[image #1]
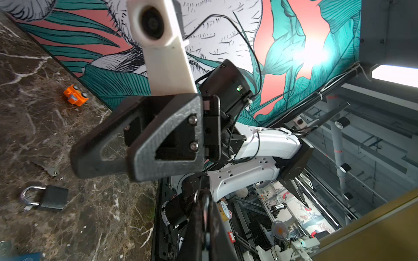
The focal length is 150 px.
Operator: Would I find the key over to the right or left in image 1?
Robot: left
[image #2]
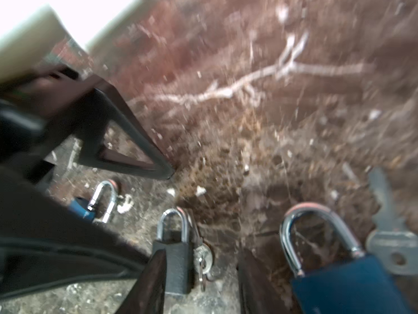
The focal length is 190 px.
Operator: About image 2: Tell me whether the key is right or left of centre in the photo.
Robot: right
